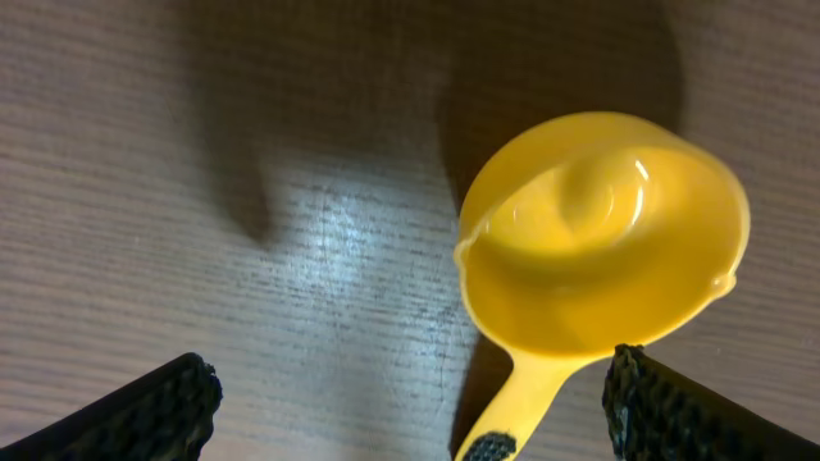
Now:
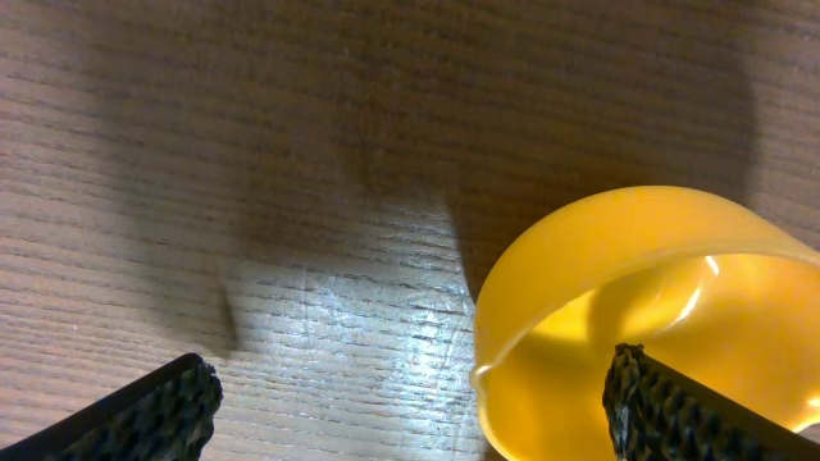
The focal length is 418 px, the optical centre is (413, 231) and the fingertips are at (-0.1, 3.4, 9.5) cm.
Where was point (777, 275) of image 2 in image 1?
[690, 181]
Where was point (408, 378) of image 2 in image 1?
[406, 289]
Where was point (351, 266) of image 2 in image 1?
[361, 189]
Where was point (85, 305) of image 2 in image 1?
[148, 219]
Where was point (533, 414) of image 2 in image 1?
[508, 309]
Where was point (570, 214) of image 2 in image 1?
[531, 133]
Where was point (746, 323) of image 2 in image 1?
[673, 231]
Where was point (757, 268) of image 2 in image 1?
[676, 175]
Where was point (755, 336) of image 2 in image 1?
[679, 240]
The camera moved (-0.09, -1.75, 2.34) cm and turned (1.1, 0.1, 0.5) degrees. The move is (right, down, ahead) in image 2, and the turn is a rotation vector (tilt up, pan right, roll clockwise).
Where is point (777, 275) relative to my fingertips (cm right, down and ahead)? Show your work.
Match in image 1: (690, 181)
Lens distortion: small
Corrected for the turn = (690, 181) rotated by (-1.1, -0.1, -0.5) degrees = (688, 187)
Disparity in x = 688 − 777 = -89 px
Pixels from centre = 688 − 413 = 275 px
Depth = (focal length × move right − pixels from centre × move ahead) ÷ disparity = (418 × (-0.09) − 275 × 2.34) ÷ (-89) = (-37.62 − 643.5) ÷ (-89) = -681.12 ÷ (-89) = 7.7 cm
Right of the camera = (x − centre x) × depth ÷ focal length = (777 − 413) × 7.7 ÷ 418 = 6.7 cm
Down from the camera = (y − centre y) × depth ÷ focal length = (275 − 231) × 7.7 ÷ 418 = 0.8 cm
From the fingertips = (right, down, depth) − fingertips = (6.7, 0.8, 7.7) − (-0.1, 3.4, 9.5) = (6.8, -2.6, -1.8) cm
Would the fingertips close on that exact spot? no
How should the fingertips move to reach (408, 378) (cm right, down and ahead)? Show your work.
Match in image 1: (406, 289)
Lens distortion: small
Corrected for the turn = (406, 289) rotated by (-1.1, -0.1, -0.5) degrees = (406, 297)
Disparity in y = 297 − 378 = -81 px
Pixels from centre = 297 − 231 = 66 px
Depth = (focal length × move down − pixels from centre × move ahead) ÷ disparity = (418 × (-1.75) − 66 × 2.34) ÷ (-81) = (-731.5 − 154.44) ÷ (-81) = -885.94 ÷ (-81) = 10.9 cm
Right of the camera = (x − centre x) × depth ÷ focal length = (408 − 413) × 10.9 ÷ 418 = -0.1 cm
Down from the camera = (y − centre y) × depth ÷ focal length = (378 − 231) × 10.9 ÷ 418 = 3.8 cm
From the fingertips = (right, down, depth) − fingertips = (-0.1, 3.8, 10.9) − (-0.1, 3.4, 9.5) = (0.0, 0.4, 1.4) cm
Would the fingertips close on that exact spot? maybe
